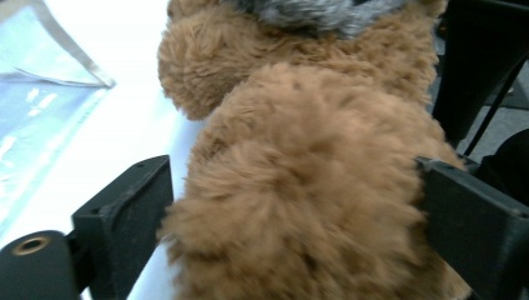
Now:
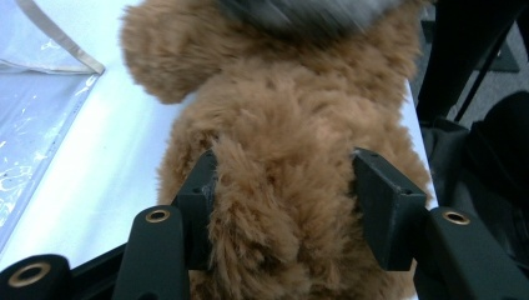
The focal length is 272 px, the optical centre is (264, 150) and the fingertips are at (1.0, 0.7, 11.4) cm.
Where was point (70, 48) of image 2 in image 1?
[83, 61]
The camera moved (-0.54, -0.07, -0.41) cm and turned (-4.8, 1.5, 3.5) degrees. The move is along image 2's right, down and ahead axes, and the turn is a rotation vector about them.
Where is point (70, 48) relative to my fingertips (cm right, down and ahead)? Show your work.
Same point in image 1: (83, 61)
Lens distortion: small
With the camera's turn undone = (83, 61) rotated by (4.8, -1.5, -3.5) degrees = (61, 45)
Parallax in x = 61 - 70 = -9 px, too small to triangulate
Depth by eye: about 23.8 cm
Right of the camera: about -17.2 cm
Down from the camera: about -9.0 cm
Offset = (right, down, depth) - fingertips = (-17.2, -9.0, 23.8) - (1.0, 0.7, 11.4) = (-18.2, -9.7, 12.4) cm
Between the fingers? no
